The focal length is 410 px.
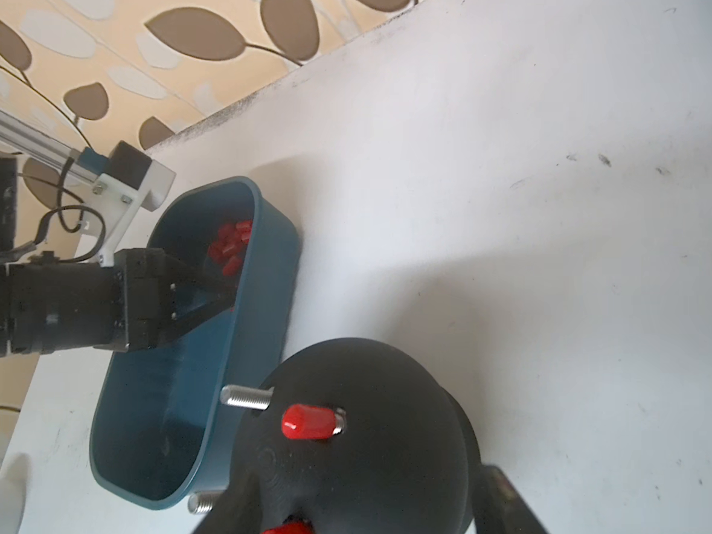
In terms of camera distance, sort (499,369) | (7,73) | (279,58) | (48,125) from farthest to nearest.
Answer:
(48,125) → (7,73) → (279,58) → (499,369)

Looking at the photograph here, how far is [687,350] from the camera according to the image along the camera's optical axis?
0.649 feet

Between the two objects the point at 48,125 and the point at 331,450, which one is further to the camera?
the point at 48,125

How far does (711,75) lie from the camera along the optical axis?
23.1 centimetres

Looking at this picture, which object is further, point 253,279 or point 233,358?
point 253,279

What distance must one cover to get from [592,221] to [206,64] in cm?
48.0

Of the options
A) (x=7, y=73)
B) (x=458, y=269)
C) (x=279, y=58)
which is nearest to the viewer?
(x=458, y=269)

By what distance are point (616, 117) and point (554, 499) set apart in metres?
0.215

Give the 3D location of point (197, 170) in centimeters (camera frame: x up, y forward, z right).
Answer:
(12.4, 56.1, -21.9)

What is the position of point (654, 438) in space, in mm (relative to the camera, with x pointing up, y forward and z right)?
(-77, 194, 144)

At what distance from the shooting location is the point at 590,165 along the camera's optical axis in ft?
0.835

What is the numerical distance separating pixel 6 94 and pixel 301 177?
551mm

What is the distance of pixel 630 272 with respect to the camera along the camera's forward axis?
223 mm

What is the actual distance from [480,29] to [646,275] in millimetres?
240

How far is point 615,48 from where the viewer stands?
0.270 meters

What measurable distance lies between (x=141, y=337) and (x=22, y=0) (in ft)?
1.441

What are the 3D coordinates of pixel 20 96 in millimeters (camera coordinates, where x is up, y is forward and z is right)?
(246, 629, -519)

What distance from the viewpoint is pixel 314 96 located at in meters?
0.460

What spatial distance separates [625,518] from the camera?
0.628 ft

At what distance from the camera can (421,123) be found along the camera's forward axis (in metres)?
0.350

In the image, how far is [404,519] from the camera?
0.525 feet

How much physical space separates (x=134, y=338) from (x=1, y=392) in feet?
1.853

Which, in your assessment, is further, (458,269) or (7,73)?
(7,73)
